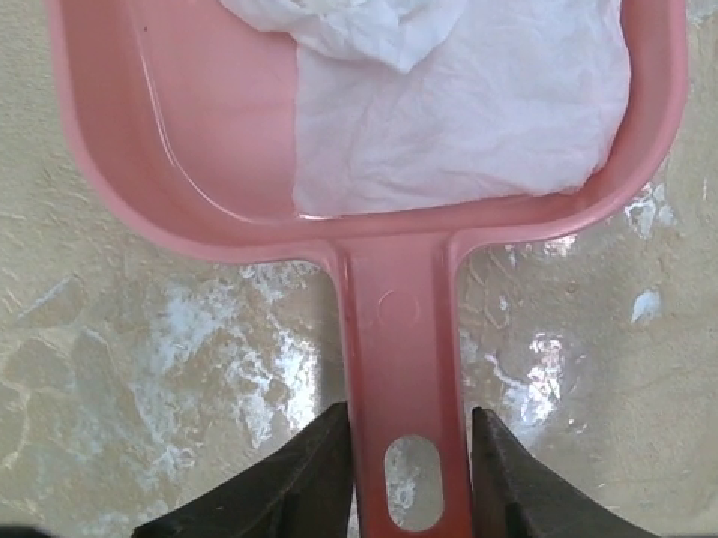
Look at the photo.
Input: Q: how far are the fingertips from the pink dustpan near x=181, y=123?
Output: about 9.7 cm
